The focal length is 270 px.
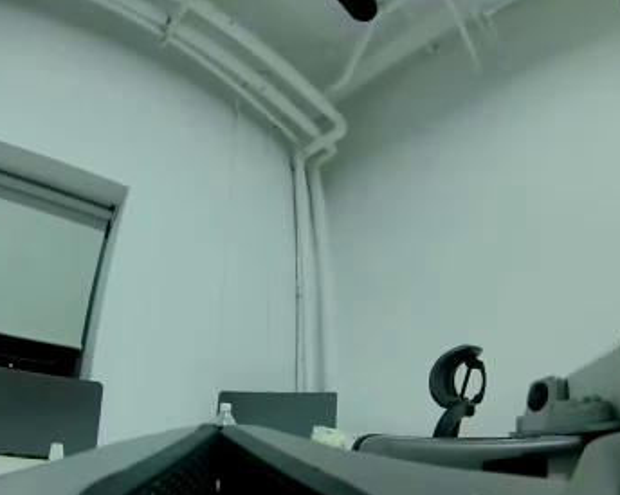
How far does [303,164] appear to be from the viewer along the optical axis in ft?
6.796

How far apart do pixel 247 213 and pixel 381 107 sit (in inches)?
59.11

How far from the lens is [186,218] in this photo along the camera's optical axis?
113.7 cm

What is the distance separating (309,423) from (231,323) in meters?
0.643

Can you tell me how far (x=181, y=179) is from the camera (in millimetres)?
1183

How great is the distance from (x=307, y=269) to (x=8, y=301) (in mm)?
1521

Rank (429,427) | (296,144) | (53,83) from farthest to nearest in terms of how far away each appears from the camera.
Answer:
(296,144), (429,427), (53,83)

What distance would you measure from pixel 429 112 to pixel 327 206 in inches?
39.28

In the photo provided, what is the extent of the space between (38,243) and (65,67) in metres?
0.881

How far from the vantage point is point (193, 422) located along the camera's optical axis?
844 mm

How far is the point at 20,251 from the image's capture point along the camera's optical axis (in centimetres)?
63.6

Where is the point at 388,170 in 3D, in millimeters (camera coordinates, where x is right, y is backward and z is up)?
(546, -1962, 529)

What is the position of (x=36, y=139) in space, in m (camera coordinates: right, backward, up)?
(-0.949, -0.662, 0.468)

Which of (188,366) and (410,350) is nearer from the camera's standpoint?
(188,366)

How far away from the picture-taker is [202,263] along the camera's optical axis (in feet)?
3.708

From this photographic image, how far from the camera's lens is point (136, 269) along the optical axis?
2.810ft

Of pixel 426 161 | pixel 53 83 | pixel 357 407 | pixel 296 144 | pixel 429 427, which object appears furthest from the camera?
pixel 296 144

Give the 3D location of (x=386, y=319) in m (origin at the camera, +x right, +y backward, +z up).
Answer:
(0.445, -1.572, -0.395)

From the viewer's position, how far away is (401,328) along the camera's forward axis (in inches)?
59.62

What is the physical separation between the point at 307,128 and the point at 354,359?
157.2 centimetres

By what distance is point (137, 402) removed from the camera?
69.2 centimetres

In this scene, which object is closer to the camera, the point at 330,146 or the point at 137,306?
the point at 137,306

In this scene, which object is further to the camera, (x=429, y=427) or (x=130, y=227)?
(x=429, y=427)
